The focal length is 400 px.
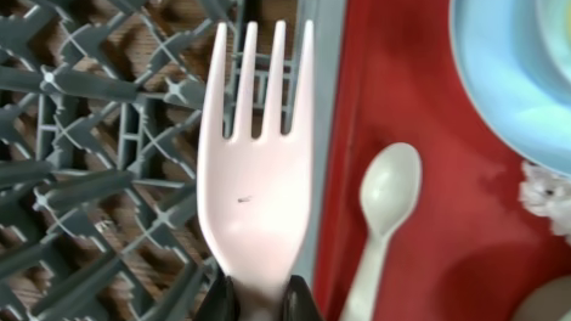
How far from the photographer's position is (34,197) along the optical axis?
0.245 meters

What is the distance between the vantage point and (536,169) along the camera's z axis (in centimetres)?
23.4

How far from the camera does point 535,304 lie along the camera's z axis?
0.771ft

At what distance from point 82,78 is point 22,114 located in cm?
9.5

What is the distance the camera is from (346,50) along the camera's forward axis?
0.774 ft

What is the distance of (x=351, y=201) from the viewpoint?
246 mm

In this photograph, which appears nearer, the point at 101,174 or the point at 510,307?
the point at 101,174

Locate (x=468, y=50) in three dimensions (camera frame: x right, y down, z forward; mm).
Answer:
(106, -64, 235)

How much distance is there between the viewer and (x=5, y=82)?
0.187 meters

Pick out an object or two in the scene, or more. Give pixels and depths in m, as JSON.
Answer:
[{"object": "white plastic fork", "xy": [253, 201], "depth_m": 0.100}]

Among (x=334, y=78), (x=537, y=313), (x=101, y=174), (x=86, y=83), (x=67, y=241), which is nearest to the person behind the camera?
(x=334, y=78)

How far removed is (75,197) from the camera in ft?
0.559

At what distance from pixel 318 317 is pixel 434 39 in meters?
0.208

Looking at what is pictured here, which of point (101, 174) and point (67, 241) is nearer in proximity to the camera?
point (101, 174)

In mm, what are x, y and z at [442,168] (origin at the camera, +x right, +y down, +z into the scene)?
(95, 5, 243)

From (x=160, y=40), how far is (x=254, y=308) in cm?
19.1

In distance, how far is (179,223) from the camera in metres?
0.230

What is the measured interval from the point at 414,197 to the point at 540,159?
73 mm
